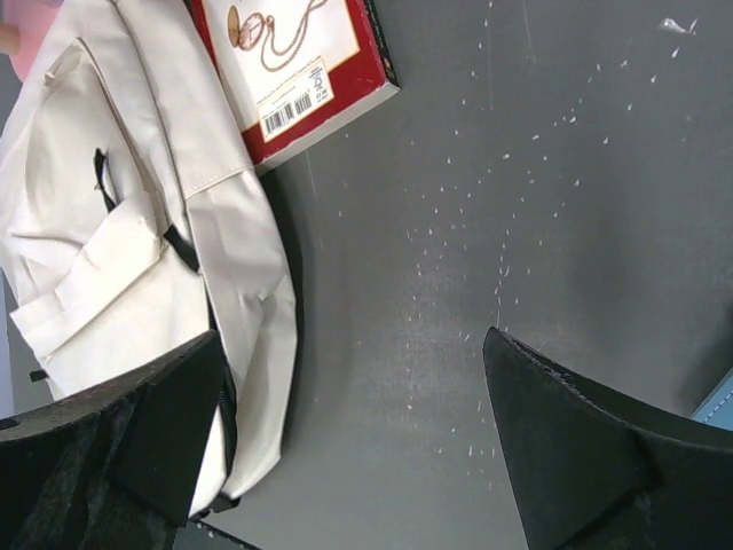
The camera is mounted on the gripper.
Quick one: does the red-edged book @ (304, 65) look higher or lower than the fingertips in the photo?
Higher
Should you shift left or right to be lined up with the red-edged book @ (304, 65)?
Left
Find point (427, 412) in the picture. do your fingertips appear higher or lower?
Higher
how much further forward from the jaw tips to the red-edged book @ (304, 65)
Approximately 19.5 centimeters
